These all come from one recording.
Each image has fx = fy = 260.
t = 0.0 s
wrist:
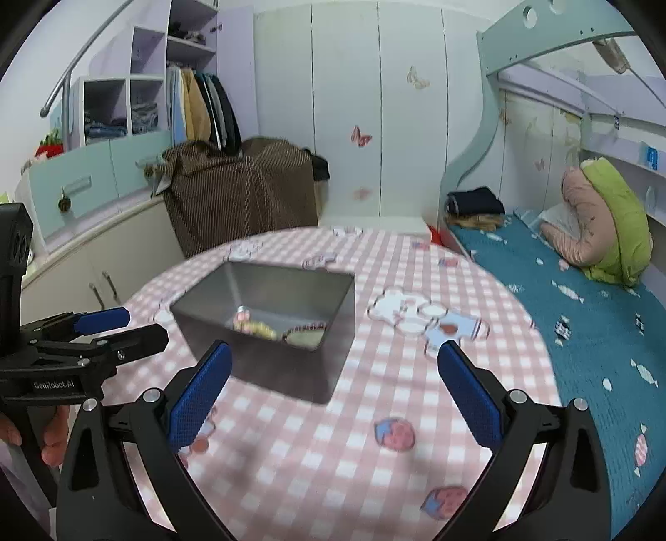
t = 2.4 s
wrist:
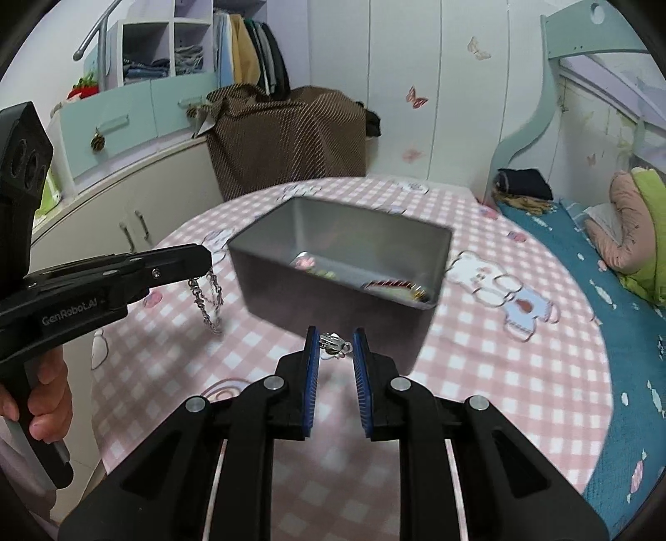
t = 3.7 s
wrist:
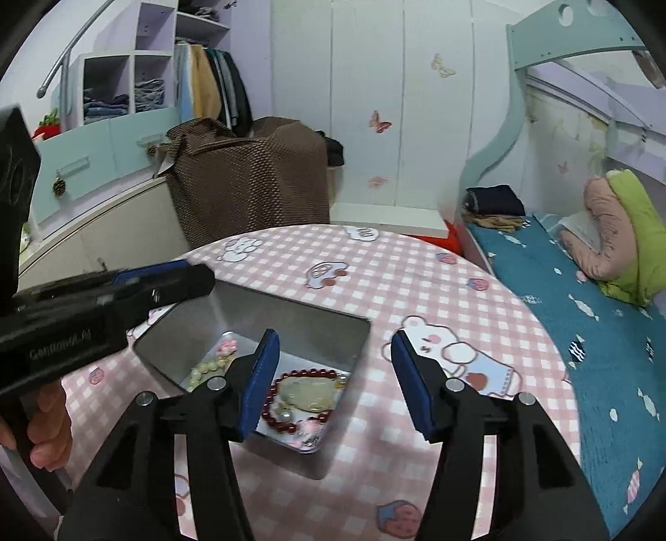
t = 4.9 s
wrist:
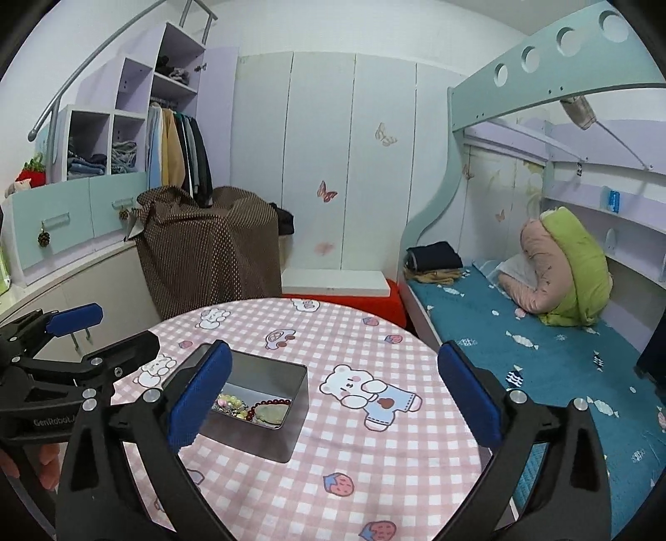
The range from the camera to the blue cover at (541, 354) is 73cm.
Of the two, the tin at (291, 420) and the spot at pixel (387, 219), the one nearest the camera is the tin at (291, 420).
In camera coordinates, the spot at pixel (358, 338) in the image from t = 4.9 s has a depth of 43cm.
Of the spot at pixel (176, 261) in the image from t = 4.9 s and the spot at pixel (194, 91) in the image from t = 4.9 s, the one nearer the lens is the spot at pixel (176, 261) in the image from t = 4.9 s.
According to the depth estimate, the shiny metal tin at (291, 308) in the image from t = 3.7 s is 18cm from the camera.
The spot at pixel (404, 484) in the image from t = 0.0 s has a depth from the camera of 12cm.
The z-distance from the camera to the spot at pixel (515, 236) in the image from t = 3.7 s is 104cm.
